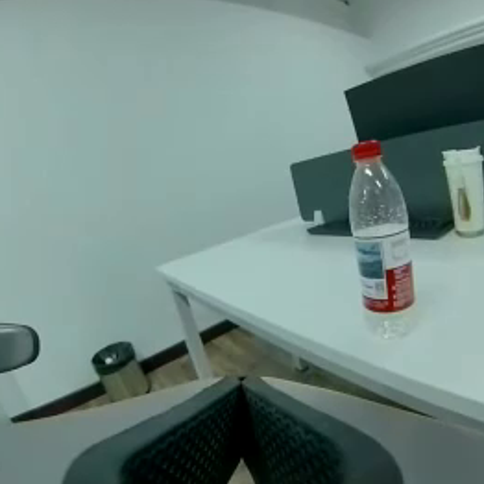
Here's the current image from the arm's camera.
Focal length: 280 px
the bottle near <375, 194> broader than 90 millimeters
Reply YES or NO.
NO
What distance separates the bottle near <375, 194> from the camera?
The bottle near <375, 194> sits about 0.280 meters away.
